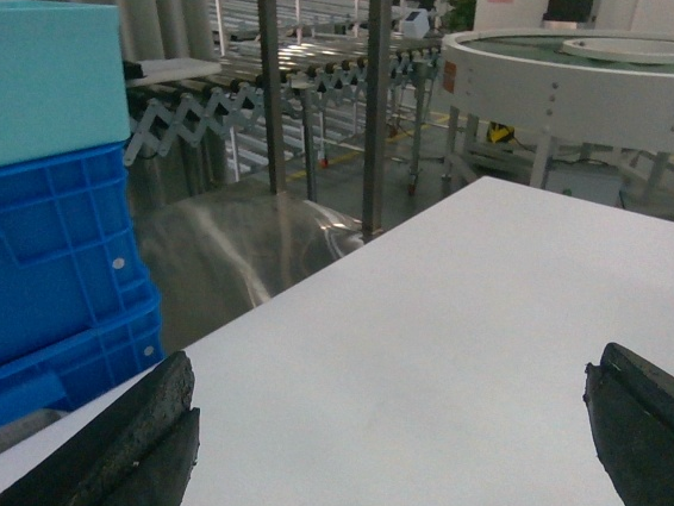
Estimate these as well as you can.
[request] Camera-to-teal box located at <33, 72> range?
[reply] 0.348 metres
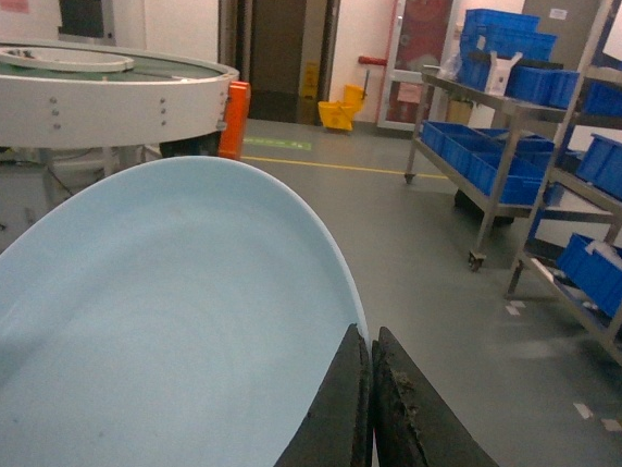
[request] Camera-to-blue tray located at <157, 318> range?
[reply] 0.160 metres
